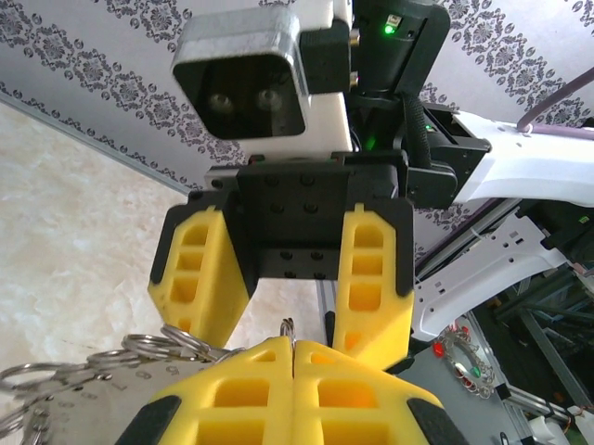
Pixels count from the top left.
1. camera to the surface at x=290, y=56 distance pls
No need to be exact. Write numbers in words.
four inches
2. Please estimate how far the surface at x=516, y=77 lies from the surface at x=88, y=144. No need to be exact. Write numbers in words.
twenty-eight inches
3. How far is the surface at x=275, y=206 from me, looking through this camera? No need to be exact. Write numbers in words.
seven inches
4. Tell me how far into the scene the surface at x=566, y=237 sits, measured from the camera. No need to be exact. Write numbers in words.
fifteen inches
